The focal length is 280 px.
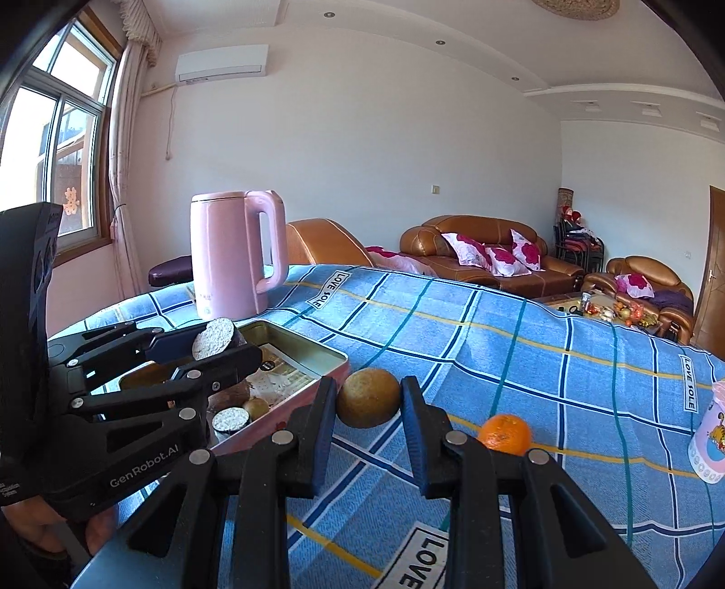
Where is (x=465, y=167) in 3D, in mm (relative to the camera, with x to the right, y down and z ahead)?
(1083, -1580, 2607)

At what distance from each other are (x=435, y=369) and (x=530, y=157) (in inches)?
156.92

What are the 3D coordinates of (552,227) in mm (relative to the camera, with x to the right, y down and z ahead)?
(2795, -1268, 3358)

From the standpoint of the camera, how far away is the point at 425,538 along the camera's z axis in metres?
0.131

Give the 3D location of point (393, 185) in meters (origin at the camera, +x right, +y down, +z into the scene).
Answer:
(0.264, -1.196, 2.420)

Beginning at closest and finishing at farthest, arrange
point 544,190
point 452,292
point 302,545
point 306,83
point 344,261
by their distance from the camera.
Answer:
point 302,545 < point 452,292 < point 344,261 < point 306,83 < point 544,190

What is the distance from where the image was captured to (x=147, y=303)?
1.351 feet

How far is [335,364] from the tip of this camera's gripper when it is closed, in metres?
0.145

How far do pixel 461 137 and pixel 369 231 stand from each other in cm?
153.7

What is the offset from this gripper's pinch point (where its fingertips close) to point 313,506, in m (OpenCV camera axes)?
(-0.036, 0.094, 0.023)

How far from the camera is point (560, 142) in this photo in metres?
2.958

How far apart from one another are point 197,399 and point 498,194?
11.629 ft

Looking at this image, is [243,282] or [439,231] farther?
[439,231]

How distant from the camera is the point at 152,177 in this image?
158.0cm

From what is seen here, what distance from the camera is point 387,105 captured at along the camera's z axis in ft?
6.901

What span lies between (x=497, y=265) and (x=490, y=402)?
227.8cm

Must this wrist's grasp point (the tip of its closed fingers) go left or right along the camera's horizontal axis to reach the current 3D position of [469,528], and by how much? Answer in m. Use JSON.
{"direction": "right", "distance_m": 0.020}

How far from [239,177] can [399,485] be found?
2373mm

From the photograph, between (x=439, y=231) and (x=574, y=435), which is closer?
(x=574, y=435)

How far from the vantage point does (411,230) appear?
255.5cm

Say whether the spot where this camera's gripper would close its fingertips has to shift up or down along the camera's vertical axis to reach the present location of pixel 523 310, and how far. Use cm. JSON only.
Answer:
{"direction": "up", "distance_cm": 3.9}

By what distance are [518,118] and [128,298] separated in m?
4.648

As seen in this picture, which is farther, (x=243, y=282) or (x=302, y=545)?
(x=243, y=282)

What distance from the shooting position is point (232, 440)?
0.153 metres

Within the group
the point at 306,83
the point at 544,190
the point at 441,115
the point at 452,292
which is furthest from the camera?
the point at 544,190

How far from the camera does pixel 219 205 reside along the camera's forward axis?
1.196 feet

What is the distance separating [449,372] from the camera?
29.5 centimetres
